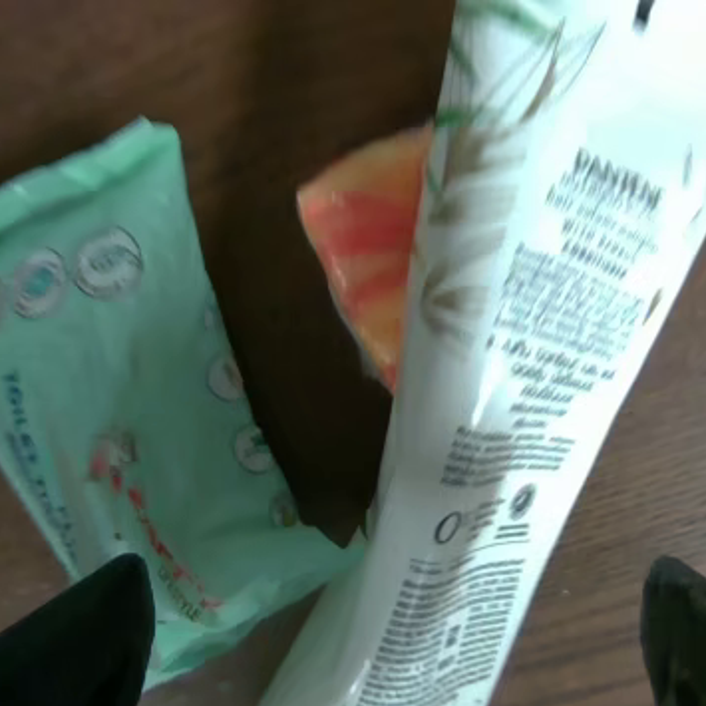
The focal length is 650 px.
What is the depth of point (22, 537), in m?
0.179
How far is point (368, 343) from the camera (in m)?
0.146
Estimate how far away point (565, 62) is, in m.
0.108
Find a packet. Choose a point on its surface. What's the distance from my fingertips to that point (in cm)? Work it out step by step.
Where the fingertips would meet: pixel (388, 592), depth ~ 9.5 cm
Packet: pixel (58, 281), depth ~ 13.8 cm
Forward = object depth - fingertip depth = 13.8 - 9.5 = 4.3 cm
Right of the fingertips ~ -7.1 cm
Down from the fingertips ~ -5.1 cm
Total distance = sqrt(forward**2 + right**2 + down**2) = sqrt(4.3**2 + (-7.1)**2 + (-5.1)**2) = 9.7 cm
